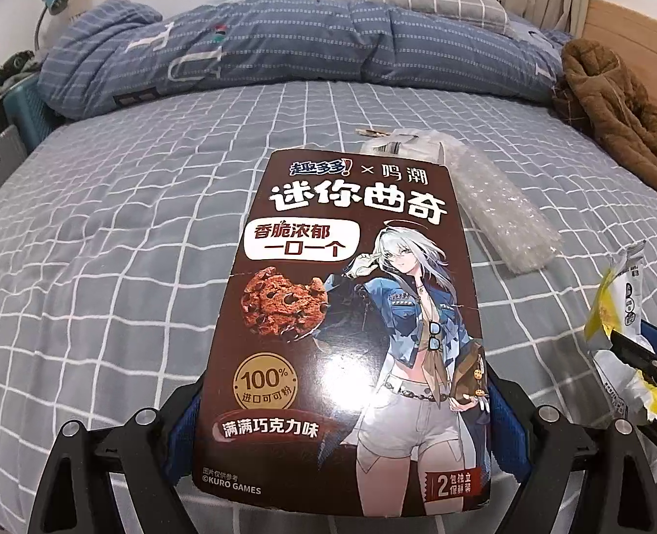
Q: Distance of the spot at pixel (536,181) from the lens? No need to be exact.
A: 32 cm
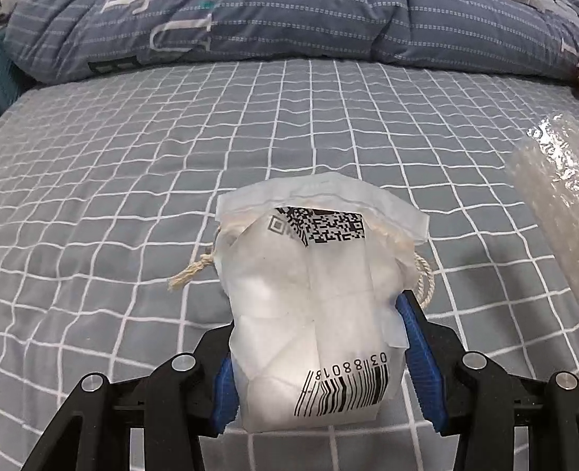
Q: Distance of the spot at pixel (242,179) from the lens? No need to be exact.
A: 33 cm
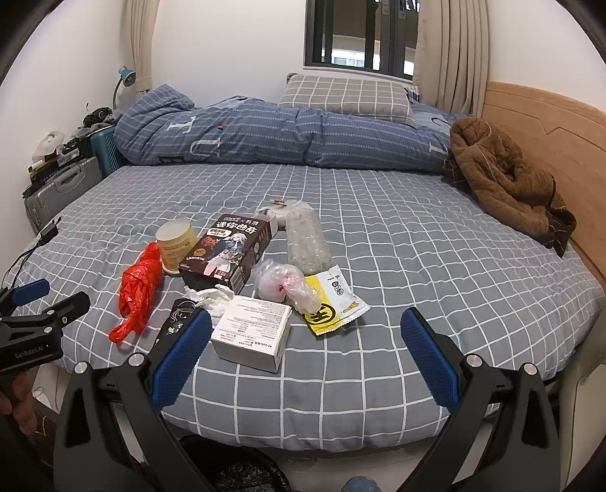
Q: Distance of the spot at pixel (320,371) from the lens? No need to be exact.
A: 23 cm
